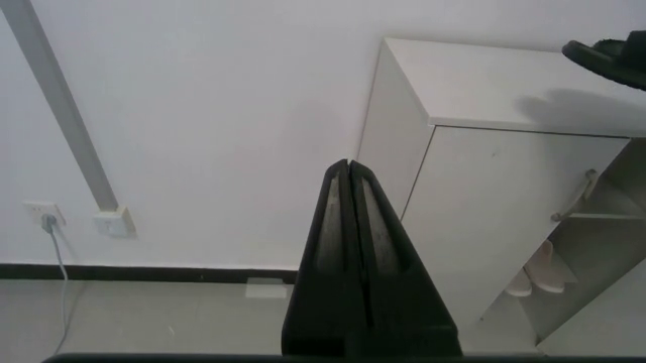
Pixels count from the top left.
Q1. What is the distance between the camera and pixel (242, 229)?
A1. The z-distance from the camera to pixel (242, 229) is 89.9 centimeters.

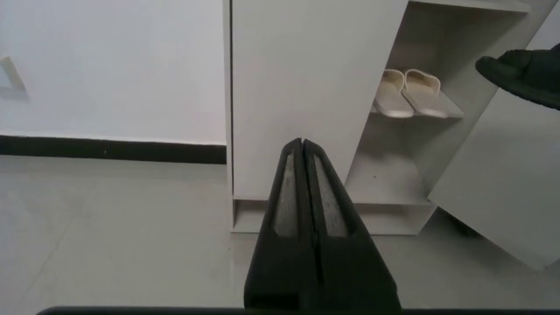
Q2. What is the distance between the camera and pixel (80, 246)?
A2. The z-distance from the camera to pixel (80, 246) is 70.1 centimeters.

